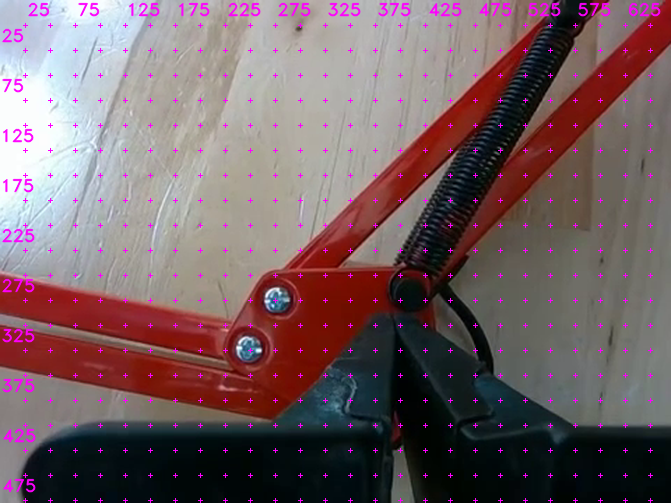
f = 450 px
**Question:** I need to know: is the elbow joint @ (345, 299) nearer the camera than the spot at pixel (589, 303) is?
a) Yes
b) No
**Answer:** a) Yes

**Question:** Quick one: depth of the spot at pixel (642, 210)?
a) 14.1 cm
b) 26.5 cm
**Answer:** a) 14.1 cm

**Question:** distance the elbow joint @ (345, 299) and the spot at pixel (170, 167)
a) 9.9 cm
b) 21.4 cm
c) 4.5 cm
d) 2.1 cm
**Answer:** a) 9.9 cm

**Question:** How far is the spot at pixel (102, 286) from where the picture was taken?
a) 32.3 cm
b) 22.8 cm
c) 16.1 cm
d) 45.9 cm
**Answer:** c) 16.1 cm

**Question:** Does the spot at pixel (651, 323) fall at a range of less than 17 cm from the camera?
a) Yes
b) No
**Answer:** a) Yes

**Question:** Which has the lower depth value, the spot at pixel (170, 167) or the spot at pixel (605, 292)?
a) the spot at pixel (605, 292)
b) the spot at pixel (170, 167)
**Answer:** a) the spot at pixel (605, 292)

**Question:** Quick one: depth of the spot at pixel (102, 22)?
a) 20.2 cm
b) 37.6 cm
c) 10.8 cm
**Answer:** a) 20.2 cm

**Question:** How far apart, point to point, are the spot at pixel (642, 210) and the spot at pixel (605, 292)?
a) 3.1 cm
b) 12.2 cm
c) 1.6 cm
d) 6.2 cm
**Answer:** a) 3.1 cm

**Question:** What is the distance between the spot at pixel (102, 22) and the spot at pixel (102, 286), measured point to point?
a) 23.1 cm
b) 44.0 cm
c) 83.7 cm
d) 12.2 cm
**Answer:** d) 12.2 cm

